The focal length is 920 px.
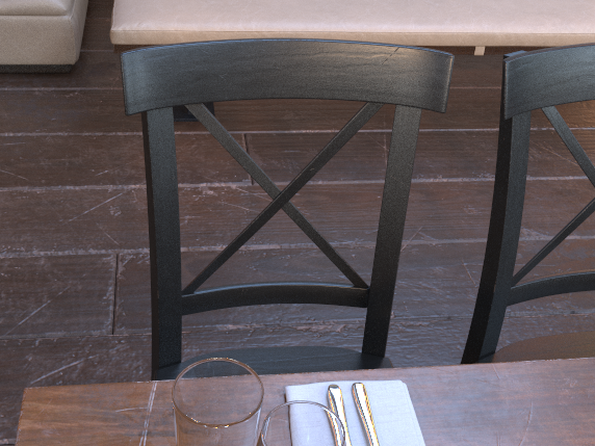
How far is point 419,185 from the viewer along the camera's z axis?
2.91 metres

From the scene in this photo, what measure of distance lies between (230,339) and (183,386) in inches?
52.5

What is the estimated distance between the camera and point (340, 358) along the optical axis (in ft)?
5.27

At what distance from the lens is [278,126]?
10.4ft

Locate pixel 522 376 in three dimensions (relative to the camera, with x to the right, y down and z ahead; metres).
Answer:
(0.29, 0.20, 1.21)

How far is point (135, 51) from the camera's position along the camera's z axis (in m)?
1.26

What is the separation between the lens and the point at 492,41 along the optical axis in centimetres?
303

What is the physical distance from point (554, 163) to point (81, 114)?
1.62 metres

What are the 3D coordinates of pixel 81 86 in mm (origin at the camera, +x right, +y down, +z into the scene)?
(-780, -493, 3308)

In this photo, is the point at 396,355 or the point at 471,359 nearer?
the point at 471,359

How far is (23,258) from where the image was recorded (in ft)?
8.19

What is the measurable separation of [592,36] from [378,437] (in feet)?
7.67

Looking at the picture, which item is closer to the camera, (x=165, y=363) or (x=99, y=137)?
(x=165, y=363)

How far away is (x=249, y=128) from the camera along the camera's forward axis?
314cm

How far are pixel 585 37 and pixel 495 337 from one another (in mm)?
1783

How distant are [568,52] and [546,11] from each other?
1.89 metres

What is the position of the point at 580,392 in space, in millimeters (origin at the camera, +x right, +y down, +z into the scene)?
(360, 214, 1190)

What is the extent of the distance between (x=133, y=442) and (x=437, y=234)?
174 centimetres

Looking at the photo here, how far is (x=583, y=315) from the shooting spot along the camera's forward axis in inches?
96.4

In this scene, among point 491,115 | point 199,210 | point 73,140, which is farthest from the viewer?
point 491,115

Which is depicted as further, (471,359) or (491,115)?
(491,115)

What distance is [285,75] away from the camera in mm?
1340

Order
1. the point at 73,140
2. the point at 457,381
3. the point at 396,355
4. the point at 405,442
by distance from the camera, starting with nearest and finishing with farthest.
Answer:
the point at 405,442 → the point at 457,381 → the point at 396,355 → the point at 73,140
